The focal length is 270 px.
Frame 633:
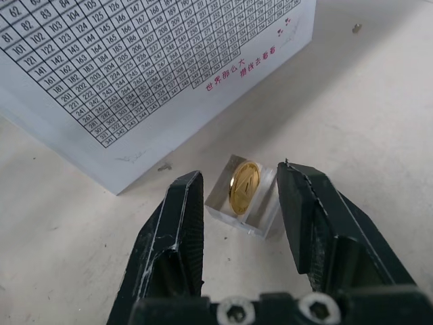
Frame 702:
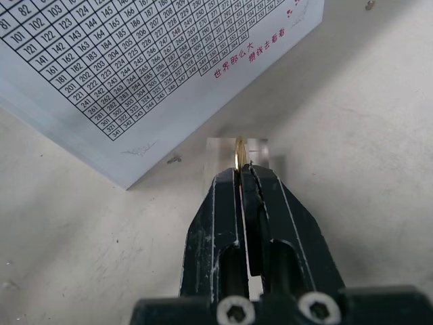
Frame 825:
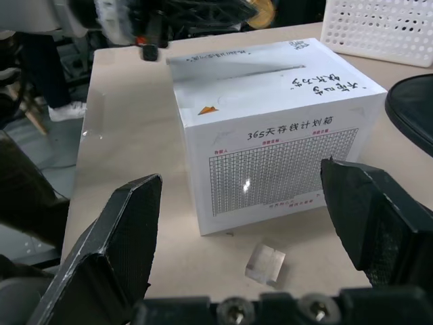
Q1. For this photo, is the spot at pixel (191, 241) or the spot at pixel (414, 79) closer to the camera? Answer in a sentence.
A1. The spot at pixel (191, 241) is nearer.

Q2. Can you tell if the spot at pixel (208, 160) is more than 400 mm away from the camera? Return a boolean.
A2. false

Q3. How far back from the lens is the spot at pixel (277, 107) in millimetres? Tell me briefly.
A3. Depth: 202 mm.

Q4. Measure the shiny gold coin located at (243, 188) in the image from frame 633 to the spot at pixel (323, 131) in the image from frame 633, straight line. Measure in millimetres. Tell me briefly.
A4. Best guess: 55 mm.

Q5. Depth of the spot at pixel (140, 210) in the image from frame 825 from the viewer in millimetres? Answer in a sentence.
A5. Its depth is about 81 mm.

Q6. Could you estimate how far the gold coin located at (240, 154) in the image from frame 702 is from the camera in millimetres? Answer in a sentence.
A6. Its depth is about 104 mm.

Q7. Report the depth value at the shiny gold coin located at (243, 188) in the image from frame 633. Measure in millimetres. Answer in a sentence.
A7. I'd say 111 mm.

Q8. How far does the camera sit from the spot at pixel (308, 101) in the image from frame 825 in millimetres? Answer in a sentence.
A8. The depth is 206 mm.

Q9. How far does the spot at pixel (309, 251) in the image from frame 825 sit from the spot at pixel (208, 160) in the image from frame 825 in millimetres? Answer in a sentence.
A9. It comes to 138 mm.

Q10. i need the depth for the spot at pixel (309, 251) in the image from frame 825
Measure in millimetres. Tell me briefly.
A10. Roughly 258 mm.

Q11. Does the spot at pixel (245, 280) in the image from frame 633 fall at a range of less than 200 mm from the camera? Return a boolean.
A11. true

